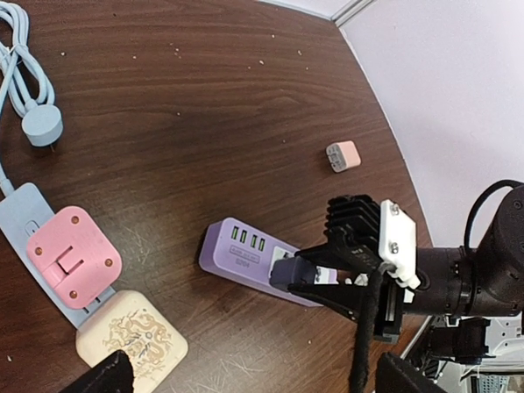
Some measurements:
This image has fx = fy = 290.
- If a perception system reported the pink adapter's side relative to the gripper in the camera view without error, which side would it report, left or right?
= left
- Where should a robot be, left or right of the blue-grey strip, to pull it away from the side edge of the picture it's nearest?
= right
